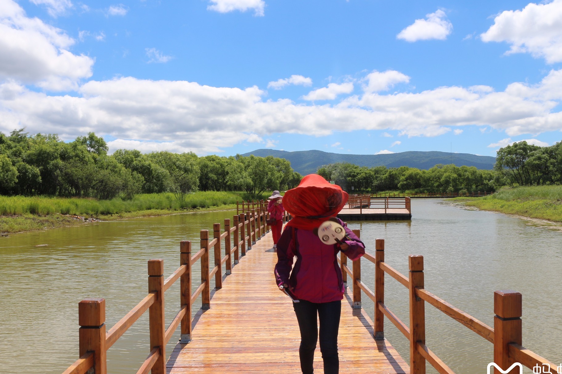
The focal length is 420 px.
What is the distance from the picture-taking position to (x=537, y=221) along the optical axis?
2658 cm

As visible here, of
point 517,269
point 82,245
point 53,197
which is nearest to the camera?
point 517,269

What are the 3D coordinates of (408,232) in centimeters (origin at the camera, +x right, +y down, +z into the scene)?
(630, 226, 2047)

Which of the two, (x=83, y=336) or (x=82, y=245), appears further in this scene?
(x=82, y=245)

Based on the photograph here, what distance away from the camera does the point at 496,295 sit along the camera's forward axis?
6.84ft

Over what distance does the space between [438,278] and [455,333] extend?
3.77 metres

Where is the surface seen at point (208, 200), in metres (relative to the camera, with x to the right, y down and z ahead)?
(-8.26, 1.51, 48.29)

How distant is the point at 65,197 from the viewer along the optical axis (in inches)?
1622

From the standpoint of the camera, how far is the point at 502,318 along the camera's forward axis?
2.04m

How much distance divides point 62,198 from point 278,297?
33021 millimetres

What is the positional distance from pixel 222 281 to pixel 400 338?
338 cm

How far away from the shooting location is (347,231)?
3018mm

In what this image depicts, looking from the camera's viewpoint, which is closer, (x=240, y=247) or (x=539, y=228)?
(x=240, y=247)

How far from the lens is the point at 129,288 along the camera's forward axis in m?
9.58

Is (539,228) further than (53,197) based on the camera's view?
No

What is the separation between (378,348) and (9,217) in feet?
88.0

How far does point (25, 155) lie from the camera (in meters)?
45.6

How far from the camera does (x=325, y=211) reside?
9.62 feet

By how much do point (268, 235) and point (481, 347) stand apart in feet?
34.2

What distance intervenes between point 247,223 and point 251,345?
7.87 meters

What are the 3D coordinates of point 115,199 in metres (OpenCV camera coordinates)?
(-14.63, 1.14, 37.53)

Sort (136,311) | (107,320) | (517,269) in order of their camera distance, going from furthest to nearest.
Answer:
(517,269) → (107,320) → (136,311)

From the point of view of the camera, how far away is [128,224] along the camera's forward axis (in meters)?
27.6
